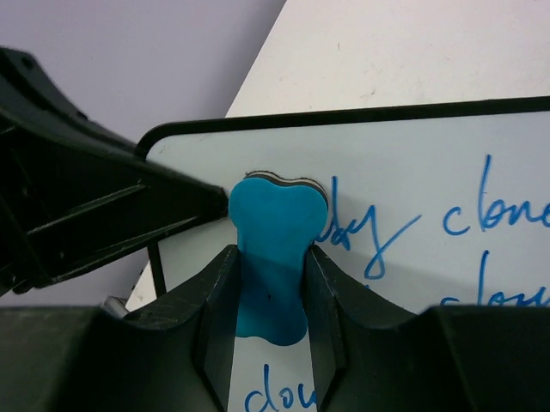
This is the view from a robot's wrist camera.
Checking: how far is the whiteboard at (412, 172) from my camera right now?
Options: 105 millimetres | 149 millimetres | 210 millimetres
149 millimetres
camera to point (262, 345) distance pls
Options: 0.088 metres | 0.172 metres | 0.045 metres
0.172 metres
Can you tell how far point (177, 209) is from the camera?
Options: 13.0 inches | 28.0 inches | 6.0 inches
6.0 inches
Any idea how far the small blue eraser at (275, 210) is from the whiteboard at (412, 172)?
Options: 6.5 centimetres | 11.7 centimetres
6.5 centimetres
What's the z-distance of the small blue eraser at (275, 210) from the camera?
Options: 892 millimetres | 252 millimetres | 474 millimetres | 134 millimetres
134 millimetres
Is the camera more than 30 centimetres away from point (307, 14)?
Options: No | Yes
Yes
